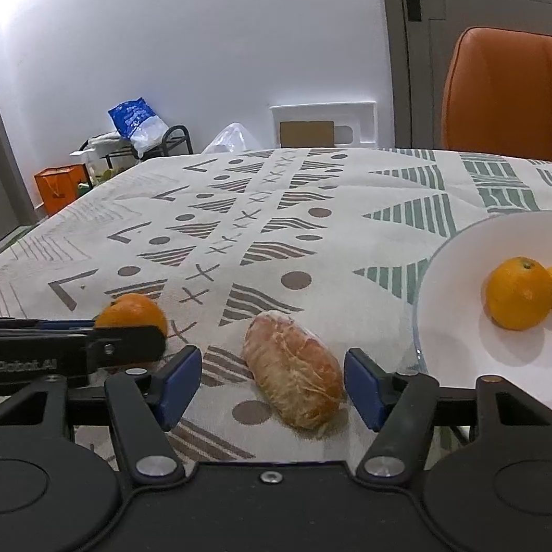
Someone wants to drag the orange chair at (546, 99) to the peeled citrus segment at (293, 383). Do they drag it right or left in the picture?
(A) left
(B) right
(A)
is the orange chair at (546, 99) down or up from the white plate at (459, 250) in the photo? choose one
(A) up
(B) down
(A)
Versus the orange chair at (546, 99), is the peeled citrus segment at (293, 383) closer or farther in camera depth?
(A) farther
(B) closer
(B)
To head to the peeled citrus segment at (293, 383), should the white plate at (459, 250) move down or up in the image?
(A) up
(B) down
(B)
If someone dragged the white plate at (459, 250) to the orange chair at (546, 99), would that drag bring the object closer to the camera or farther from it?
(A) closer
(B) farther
(B)
